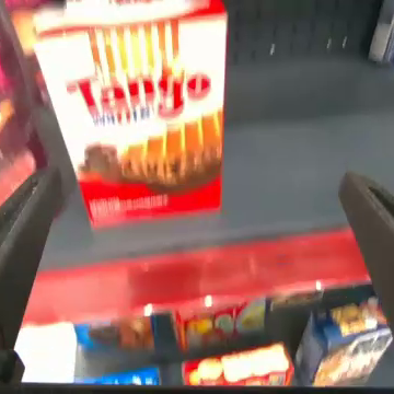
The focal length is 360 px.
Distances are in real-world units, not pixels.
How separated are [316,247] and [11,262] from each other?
0.685 feet

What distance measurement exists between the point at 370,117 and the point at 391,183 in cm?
10.8

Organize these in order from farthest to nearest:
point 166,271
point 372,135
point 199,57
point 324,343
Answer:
point 324,343, point 372,135, point 166,271, point 199,57

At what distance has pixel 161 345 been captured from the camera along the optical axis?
1.911ft

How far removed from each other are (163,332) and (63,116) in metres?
0.49

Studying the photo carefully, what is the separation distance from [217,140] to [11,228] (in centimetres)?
15.2

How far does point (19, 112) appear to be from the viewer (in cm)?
20.2

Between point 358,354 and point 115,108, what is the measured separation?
461 mm

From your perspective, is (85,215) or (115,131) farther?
(85,215)

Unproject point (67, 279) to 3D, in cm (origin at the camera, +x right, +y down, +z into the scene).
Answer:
(-8.6, 5.4, 22.9)

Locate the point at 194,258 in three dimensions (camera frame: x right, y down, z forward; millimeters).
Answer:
(-2, 41, 239)

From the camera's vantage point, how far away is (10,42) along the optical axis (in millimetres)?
181

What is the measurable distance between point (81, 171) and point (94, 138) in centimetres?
2.6

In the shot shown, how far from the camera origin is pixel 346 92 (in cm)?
41.0

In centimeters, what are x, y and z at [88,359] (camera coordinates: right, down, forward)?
(-17.6, 26.3, 56.1)

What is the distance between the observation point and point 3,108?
19.5 centimetres

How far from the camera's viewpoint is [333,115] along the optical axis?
0.37 metres

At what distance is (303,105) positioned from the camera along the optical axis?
38.7 centimetres

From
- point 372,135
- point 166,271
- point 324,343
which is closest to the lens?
point 166,271

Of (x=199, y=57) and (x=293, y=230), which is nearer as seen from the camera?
(x=199, y=57)

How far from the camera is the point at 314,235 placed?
251mm

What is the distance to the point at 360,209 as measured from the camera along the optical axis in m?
0.12
